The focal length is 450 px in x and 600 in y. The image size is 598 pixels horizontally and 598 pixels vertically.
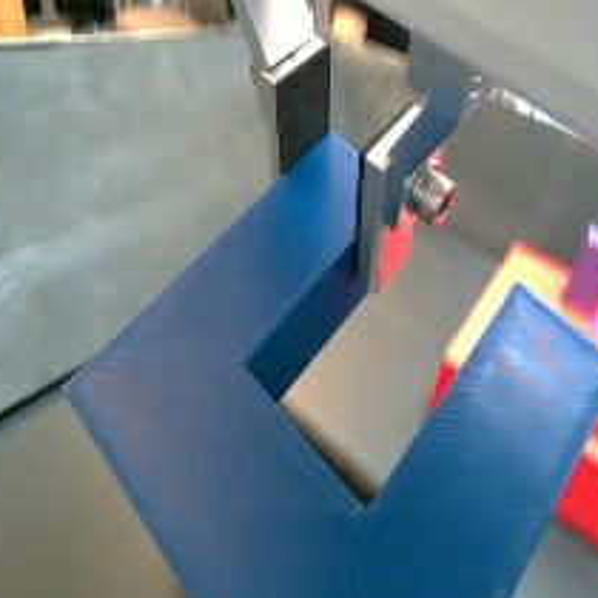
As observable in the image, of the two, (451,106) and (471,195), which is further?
(471,195)

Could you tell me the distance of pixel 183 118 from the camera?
0.47 meters

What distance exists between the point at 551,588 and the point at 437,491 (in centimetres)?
25.7

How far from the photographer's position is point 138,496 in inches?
4.19

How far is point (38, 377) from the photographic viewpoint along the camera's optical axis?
0.33 meters

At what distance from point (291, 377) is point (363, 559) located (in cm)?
5.3

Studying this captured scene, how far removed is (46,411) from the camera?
324 mm

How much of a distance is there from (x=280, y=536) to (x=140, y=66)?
0.44 m

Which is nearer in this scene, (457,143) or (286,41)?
(286,41)

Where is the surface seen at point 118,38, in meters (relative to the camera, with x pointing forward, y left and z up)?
(0.443, 0.176, 0.191)

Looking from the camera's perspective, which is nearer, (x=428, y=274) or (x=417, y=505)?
(x=417, y=505)

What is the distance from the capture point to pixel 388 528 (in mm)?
98

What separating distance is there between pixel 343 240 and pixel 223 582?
0.08m

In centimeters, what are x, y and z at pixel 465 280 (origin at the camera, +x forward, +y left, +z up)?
(55.3, -21.0, 1.7)

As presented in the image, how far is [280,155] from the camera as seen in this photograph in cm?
14.8

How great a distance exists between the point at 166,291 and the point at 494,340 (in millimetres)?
94

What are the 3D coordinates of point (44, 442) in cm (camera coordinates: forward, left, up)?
(30.6, 17.4, -7.4)

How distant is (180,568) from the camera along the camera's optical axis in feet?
0.32

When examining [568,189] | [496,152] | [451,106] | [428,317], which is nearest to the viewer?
[451,106]

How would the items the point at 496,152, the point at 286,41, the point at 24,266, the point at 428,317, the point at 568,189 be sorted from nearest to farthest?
the point at 286,41
the point at 24,266
the point at 428,317
the point at 568,189
the point at 496,152

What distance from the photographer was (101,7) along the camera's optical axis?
356.4 centimetres

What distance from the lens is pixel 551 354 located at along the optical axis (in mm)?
118

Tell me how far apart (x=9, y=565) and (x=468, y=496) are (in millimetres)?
262
